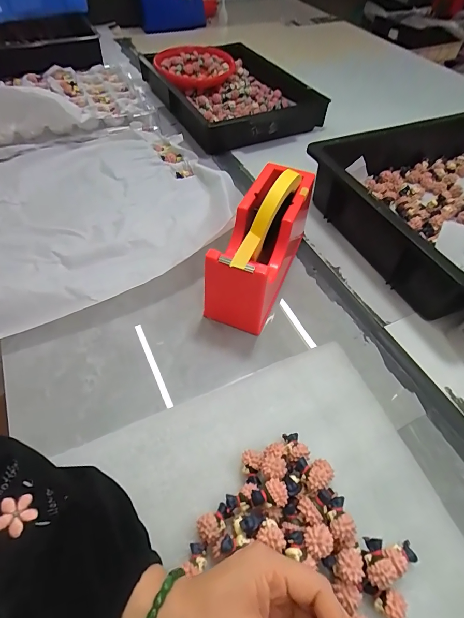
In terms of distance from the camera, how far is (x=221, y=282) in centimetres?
36.4

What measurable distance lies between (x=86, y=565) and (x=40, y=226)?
1.364ft

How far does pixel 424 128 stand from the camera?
1.886ft

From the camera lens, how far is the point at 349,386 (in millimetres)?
369

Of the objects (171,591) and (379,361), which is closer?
(171,591)

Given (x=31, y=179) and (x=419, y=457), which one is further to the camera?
(x=31, y=179)

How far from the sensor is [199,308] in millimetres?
431

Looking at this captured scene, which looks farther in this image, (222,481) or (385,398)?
(385,398)

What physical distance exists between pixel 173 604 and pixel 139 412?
0.551 ft

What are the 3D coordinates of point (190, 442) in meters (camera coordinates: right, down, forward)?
(-0.039, 0.127, 0.325)

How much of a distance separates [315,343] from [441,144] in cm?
49.2

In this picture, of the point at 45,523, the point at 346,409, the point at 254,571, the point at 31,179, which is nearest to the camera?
the point at 254,571

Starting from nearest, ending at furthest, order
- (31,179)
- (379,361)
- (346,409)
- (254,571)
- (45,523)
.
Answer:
1. (254,571)
2. (45,523)
3. (346,409)
4. (379,361)
5. (31,179)

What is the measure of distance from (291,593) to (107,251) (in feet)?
1.315

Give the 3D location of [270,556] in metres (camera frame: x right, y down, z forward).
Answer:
(0.024, 0.151, 0.209)

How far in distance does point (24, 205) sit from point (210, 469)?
45.0 centimetres

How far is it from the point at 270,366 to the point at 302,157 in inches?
20.82

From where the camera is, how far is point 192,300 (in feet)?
1.428

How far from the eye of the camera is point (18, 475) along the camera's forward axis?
248 millimetres

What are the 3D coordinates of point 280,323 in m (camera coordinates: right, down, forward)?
(0.058, 0.018, 0.411)

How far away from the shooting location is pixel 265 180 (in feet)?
1.412

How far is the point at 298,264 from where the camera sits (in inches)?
19.15

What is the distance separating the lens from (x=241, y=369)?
14.83 inches
